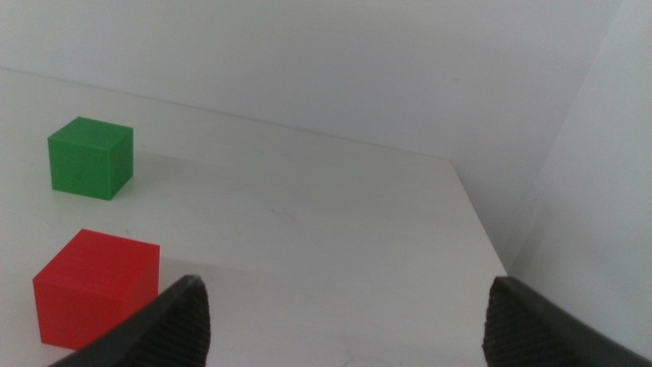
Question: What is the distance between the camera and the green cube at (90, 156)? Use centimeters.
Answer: It's roughly 40.2 centimeters from the lens.

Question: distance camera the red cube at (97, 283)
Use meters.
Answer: That's 0.263 meters.

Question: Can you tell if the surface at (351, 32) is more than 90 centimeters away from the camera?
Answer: no

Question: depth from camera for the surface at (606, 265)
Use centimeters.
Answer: Somewhere near 51.8 centimeters.

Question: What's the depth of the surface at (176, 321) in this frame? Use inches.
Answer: I'd say 3.7 inches.

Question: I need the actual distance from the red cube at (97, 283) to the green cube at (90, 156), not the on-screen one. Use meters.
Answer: ~0.178 meters

